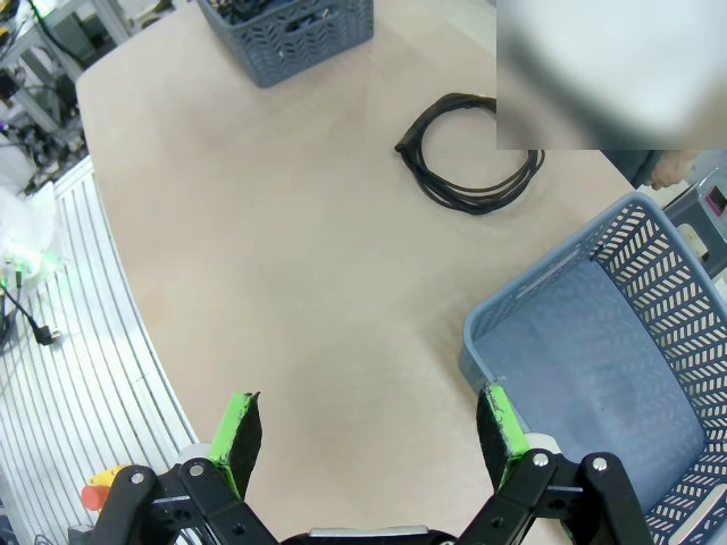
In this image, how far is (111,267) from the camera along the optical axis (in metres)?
0.633

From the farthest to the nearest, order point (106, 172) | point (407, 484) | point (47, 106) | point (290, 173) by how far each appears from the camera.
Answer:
point (47, 106) → point (106, 172) → point (290, 173) → point (407, 484)

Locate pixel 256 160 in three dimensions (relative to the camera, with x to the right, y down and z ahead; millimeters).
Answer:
(-138, -153, 496)

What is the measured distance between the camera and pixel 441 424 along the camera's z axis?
376 mm

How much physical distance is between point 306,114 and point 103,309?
18.51 inches

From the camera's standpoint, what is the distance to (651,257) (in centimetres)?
32.7

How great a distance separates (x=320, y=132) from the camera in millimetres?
501

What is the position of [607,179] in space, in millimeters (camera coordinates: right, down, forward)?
(307, -128, 445)

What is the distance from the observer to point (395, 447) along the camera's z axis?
1.222 ft

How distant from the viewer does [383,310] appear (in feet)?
1.374

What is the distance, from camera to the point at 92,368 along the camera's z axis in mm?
576

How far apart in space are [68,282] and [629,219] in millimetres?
870

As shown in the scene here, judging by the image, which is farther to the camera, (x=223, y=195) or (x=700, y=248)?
(x=700, y=248)

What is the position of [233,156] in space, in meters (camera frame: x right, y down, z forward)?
(-0.171, -0.164, 0.503)

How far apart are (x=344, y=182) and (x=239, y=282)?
0.168m

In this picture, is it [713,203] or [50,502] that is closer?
[50,502]

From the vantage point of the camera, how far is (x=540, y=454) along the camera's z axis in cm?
9.2

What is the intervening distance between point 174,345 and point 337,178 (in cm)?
27.1

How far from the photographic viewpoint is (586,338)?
38.6 cm

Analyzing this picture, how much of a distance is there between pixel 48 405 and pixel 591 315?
33.58 inches

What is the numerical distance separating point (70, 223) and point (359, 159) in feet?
2.064

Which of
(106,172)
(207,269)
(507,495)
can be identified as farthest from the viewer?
(106,172)
